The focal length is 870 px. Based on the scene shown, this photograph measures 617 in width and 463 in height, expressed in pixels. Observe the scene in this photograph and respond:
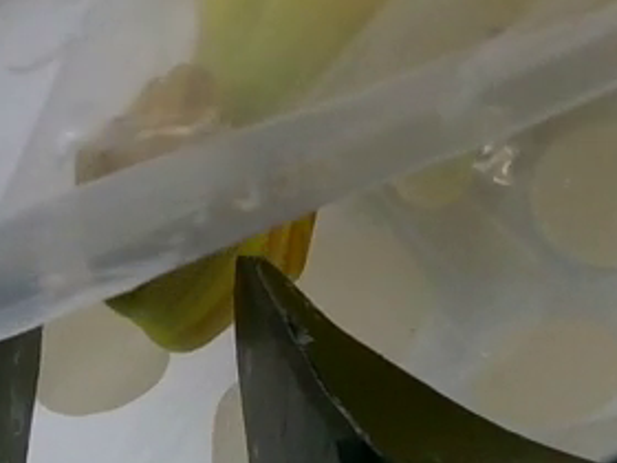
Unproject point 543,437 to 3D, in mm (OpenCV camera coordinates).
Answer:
(47, 41, 190)

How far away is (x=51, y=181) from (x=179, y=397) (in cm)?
7.0

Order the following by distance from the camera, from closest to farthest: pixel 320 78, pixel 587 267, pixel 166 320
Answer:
pixel 166 320, pixel 587 267, pixel 320 78

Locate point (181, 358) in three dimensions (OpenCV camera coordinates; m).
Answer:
(-0.032, 0.032, 0.217)

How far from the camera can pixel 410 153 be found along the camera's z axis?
0.200m

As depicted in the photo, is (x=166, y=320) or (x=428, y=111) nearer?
(x=166, y=320)

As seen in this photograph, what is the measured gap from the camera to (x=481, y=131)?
0.196 m

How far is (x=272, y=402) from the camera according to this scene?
117mm

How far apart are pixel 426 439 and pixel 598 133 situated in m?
0.130

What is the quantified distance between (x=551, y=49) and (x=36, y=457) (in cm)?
16.3

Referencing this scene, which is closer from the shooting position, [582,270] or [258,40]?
[582,270]

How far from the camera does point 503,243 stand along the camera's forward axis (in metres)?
0.197

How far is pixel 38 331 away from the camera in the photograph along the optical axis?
138 millimetres

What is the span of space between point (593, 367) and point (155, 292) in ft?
0.300

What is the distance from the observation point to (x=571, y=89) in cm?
19.2

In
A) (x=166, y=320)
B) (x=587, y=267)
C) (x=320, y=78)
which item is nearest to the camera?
(x=166, y=320)

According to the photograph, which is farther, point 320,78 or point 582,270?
point 320,78

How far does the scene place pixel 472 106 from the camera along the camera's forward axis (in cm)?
19.7

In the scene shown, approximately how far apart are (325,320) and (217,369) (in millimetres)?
104

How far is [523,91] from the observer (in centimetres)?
19.4

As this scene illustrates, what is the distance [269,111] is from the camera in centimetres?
21.3

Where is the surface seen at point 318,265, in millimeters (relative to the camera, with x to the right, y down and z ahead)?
(2, 8, 209)
